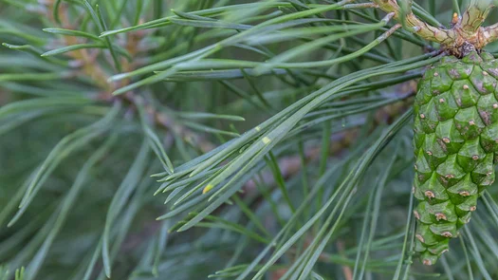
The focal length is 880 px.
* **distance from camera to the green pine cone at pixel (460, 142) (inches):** 8
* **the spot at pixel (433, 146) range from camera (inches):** 8
